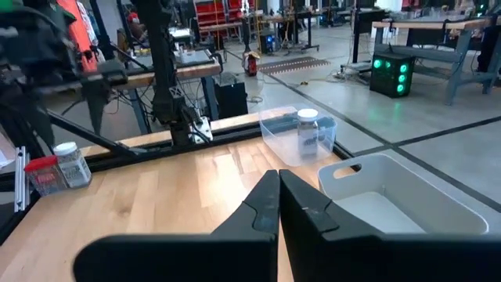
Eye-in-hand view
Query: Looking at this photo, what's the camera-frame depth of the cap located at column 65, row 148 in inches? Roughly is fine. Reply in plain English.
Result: Depth: 23 inches.
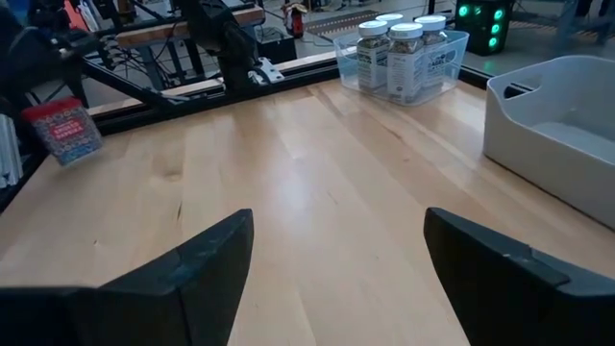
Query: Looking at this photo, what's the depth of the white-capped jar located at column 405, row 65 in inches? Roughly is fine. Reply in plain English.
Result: Depth: 18 inches.
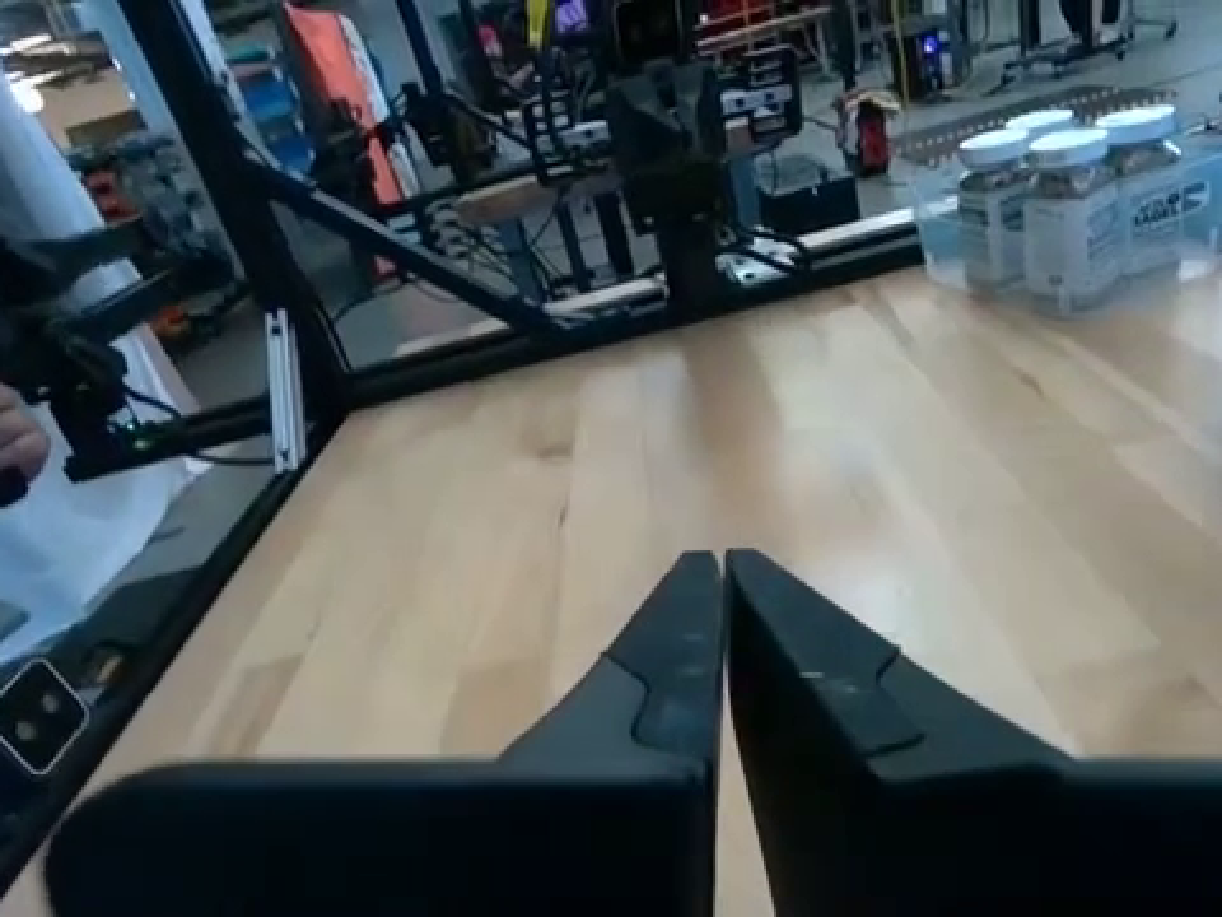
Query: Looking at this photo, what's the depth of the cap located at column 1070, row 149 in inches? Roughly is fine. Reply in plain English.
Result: Depth: 20 inches.
